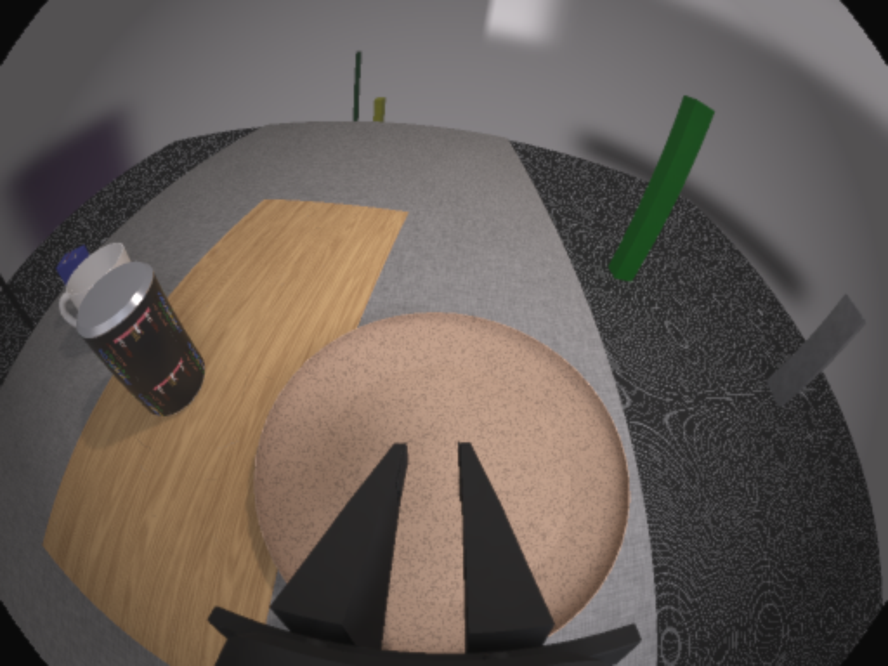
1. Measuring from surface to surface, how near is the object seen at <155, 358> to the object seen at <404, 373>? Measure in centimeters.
around 9 centimeters
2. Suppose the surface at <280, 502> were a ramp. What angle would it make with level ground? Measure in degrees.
around 32 degrees
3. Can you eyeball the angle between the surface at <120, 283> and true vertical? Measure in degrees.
around 90 degrees
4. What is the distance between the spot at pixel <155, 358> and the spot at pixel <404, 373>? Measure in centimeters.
around 19 centimeters
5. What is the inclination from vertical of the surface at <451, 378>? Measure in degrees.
around 90 degrees
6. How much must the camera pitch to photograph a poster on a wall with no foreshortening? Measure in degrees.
around 48 degrees
